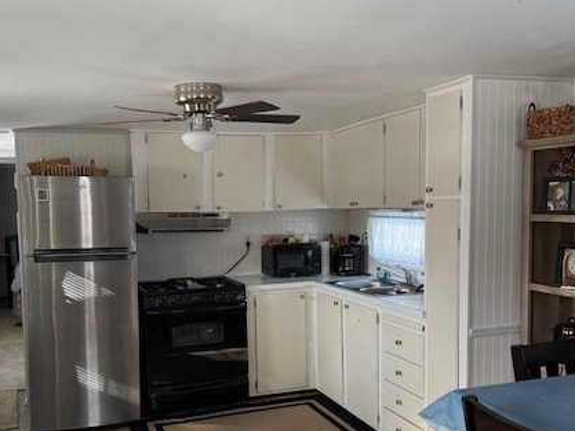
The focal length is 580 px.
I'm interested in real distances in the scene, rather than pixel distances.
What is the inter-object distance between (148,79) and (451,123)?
160 cm

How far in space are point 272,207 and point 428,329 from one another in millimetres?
1965

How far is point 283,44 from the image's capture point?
7.56 feet

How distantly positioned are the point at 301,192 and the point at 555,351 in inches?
115

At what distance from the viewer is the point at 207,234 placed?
5.05 metres

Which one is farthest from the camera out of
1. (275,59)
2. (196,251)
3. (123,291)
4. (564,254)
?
(196,251)

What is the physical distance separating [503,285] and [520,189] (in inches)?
20.3

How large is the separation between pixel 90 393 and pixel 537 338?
290 centimetres

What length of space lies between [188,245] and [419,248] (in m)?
1.92

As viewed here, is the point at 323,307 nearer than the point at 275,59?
No

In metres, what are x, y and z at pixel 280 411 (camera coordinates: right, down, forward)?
(-0.05, 1.50, 4.37)

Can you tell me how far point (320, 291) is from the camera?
15.4ft

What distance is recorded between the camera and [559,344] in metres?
2.40

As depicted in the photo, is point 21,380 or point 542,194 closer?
point 542,194

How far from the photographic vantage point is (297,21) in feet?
6.64

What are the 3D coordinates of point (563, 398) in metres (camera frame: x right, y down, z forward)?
(0.91, 0.61, 1.96)

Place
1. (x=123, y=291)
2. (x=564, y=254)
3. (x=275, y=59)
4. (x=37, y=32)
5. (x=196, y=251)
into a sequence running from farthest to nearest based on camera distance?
(x=196, y=251)
(x=123, y=291)
(x=564, y=254)
(x=275, y=59)
(x=37, y=32)

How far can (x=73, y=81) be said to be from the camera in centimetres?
281

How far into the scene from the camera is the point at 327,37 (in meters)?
2.24

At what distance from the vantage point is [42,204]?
3.80 metres

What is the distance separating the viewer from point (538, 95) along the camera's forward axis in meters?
3.20

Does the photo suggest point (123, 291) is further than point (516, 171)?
Yes

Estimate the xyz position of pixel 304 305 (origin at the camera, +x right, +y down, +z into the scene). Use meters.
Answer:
(0.13, 0.74, 4.77)
